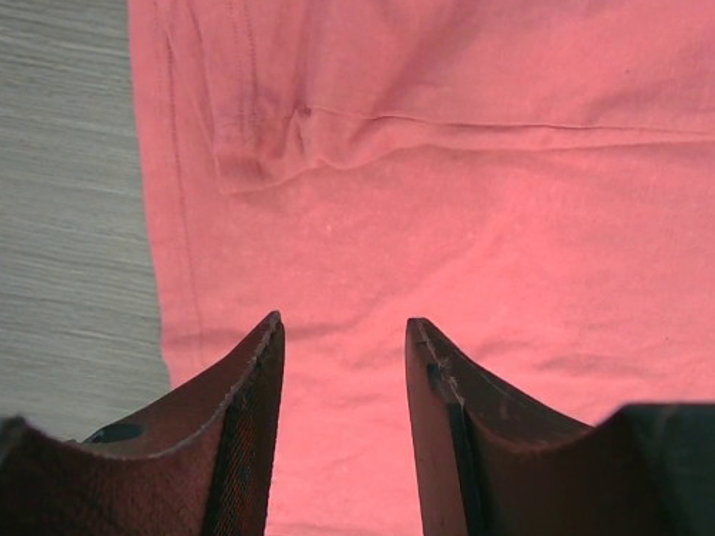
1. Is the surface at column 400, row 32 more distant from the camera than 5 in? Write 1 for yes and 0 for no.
1
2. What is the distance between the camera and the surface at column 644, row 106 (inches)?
9.3
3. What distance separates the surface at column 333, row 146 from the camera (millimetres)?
240
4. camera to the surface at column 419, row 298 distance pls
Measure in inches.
11.1
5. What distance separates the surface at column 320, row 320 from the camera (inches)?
11.4
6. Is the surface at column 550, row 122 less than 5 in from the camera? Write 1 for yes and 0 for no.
0
